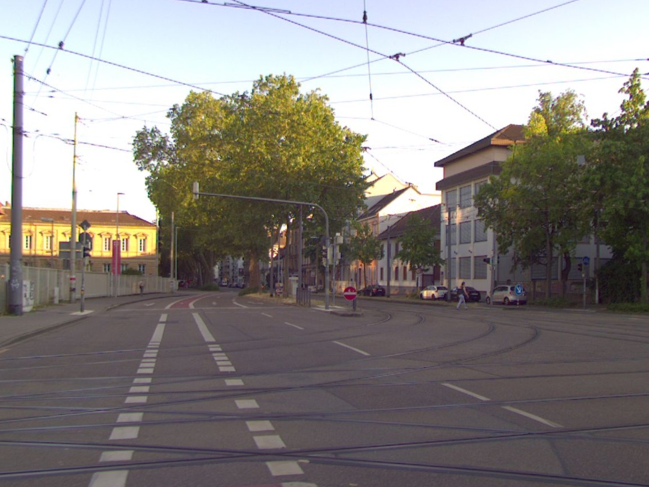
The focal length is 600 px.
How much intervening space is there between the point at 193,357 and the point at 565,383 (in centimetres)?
699

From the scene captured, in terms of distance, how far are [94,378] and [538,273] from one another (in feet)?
189

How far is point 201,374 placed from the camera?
31.9ft

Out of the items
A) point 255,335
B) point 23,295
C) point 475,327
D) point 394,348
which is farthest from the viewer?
point 23,295

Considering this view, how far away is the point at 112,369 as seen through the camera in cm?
1014

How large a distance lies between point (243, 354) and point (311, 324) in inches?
372

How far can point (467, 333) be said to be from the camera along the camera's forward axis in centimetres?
1841

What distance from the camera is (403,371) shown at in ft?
33.5

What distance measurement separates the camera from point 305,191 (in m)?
39.3

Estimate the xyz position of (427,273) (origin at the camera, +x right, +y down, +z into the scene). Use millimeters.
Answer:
(12909, 3707, 75450)

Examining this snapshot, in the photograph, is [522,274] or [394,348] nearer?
[394,348]

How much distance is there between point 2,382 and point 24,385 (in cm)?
56

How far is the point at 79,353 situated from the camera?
12559 mm

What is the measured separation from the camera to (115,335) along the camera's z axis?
56.4ft

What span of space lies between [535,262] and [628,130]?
20.8 m

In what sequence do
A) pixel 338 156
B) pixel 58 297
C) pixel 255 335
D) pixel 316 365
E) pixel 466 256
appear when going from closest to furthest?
pixel 316 365, pixel 255 335, pixel 58 297, pixel 338 156, pixel 466 256

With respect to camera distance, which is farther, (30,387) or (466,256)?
(466,256)

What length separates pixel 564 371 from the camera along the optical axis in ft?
34.0

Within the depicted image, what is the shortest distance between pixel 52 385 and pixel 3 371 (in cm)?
191

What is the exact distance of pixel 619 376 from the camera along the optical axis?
9809 millimetres

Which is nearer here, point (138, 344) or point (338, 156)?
point (138, 344)

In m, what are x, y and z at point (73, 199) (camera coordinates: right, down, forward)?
(-15.14, -2.52, 35.71)

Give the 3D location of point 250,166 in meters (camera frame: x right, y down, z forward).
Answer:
(-5.31, -5.28, 42.91)
